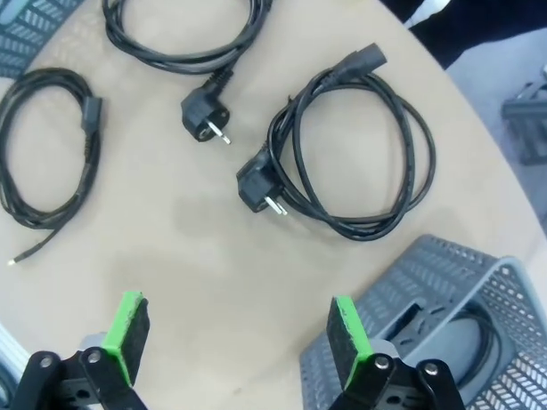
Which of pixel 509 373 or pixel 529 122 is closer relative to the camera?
pixel 509 373

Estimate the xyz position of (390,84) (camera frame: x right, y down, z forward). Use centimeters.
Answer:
(11.4, -11.8, 28.5)

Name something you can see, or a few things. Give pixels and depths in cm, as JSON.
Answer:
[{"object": "small plug", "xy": [92, 115], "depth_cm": 25.2}]

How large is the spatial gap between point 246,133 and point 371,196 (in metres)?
0.132

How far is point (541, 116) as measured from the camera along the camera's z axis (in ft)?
3.123

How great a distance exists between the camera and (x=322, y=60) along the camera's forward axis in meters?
0.280

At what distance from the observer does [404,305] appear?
0.802 ft

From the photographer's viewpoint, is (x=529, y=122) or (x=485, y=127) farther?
(x=529, y=122)

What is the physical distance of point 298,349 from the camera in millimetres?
322

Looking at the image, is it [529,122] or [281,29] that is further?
[529,122]

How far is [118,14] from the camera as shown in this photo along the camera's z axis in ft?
0.829

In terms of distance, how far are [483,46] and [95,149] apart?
1552 mm

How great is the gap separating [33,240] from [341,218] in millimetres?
331

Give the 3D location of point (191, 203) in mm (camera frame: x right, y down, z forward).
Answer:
(-76, -2, 293)

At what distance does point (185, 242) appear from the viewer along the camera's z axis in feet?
0.980

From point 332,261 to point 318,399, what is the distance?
0.434 ft

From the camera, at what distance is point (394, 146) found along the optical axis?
29.5 cm

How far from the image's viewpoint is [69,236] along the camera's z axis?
29.1cm
